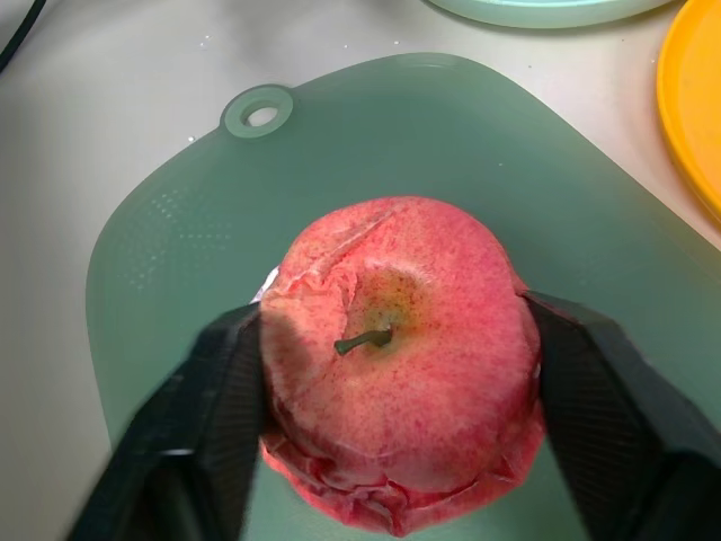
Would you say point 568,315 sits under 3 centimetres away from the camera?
no
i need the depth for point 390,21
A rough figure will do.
About 23 centimetres.
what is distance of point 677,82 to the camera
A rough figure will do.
It's roughly 18 centimetres from the lens.
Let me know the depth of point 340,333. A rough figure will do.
Roughly 9 centimetres.
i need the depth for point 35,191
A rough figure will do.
It's about 22 centimetres away.
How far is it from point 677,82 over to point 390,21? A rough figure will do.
My estimate is 13 centimetres.
